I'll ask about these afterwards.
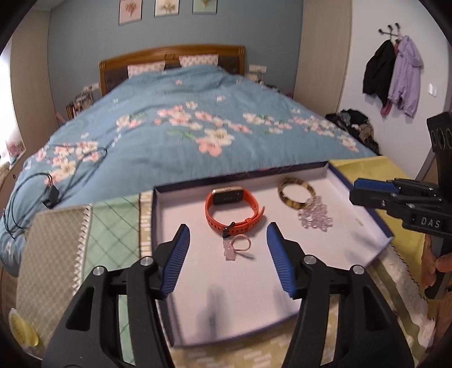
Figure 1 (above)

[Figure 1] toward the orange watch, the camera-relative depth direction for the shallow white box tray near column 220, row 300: farther
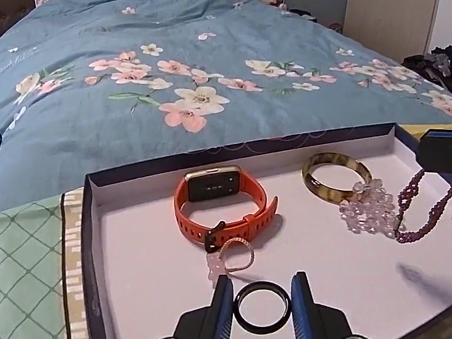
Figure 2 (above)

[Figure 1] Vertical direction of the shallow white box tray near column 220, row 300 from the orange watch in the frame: down
